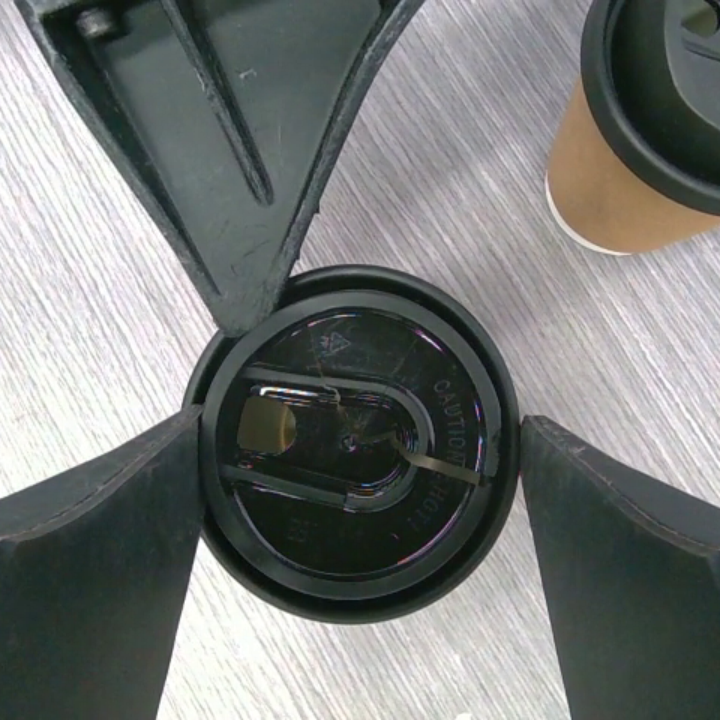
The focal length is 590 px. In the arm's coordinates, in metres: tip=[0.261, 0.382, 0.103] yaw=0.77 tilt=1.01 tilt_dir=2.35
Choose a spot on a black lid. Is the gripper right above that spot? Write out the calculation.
Black lid: at (351, 477)
Spot straight below the gripper: (364, 430)
Gap right in the picture ≈ -0.003 m
Gap up in the picture ≈ -0.012 m
Picture right, in the arm's axes = (cos(yaw), sin(yaw)) = (cos(0.77), sin(0.77)) = (0.718, 0.696)
Picture up, in the arm's axes = (-sin(yaw), cos(yaw)) = (-0.696, 0.718)
Move = gap right × picture right + gap up × picture up = -0.003 × (0.718, 0.696) + (-0.012) × (-0.696, 0.718) = (0.006, -0.011) m
Goal = tip + move = (0.261, 0.382) + (0.006, -0.011) = (0.267, 0.371) m
Distance to move = √(0.006² + (-0.011)²) = 0.013 m
Lined up (within 0.02 m)? 0.013 < 0.02, so yes
